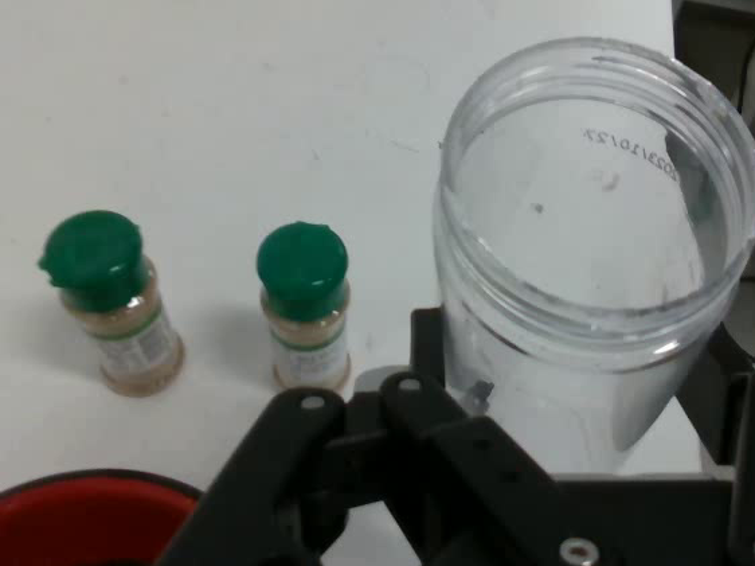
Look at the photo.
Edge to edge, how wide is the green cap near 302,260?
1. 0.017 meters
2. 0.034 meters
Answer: 2
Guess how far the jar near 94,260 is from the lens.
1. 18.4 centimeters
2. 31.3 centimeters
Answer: 2
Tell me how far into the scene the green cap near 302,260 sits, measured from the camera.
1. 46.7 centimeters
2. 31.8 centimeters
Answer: 2
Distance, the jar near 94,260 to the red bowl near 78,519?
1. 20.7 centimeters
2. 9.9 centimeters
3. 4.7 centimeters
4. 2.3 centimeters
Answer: 2
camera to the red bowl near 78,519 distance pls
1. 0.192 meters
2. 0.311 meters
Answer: 2
